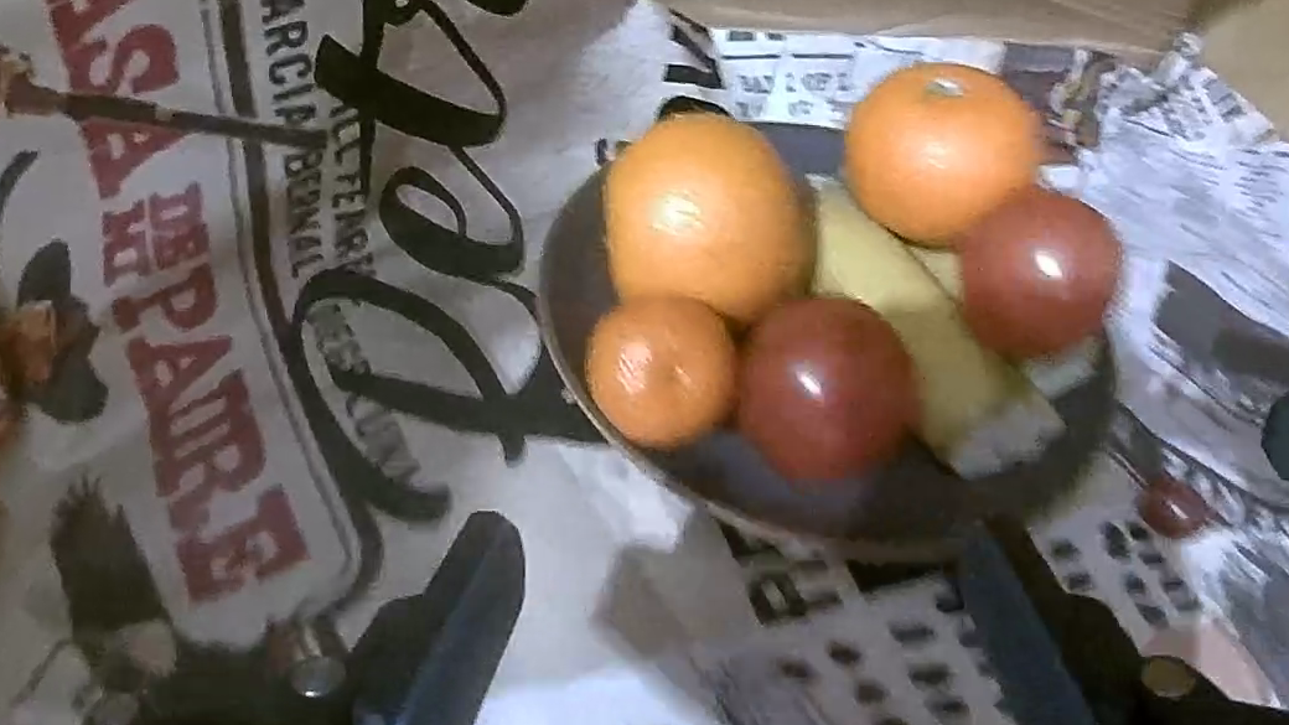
(1) i wonder if the darker tomato at pixel (827, 386) is wider than 0.08 meters
Solution: No.
